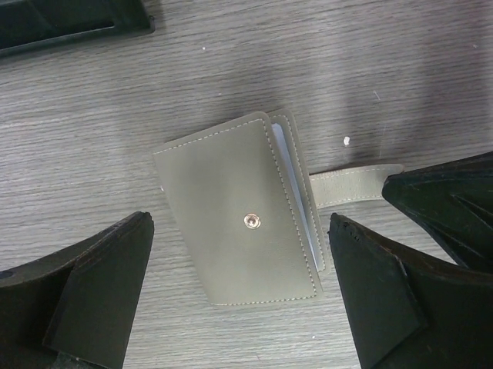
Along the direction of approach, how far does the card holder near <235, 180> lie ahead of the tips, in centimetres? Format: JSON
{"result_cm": 2.0}

